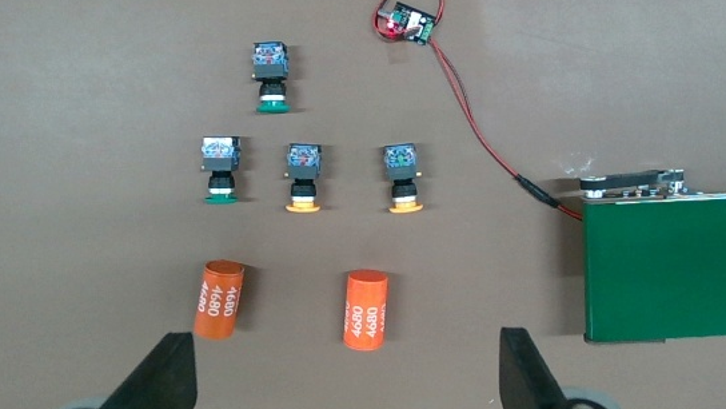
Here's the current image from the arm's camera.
How far must the end effector move forward until its tips are level with the orange cylinder at [366, 284]?
41 centimetres.

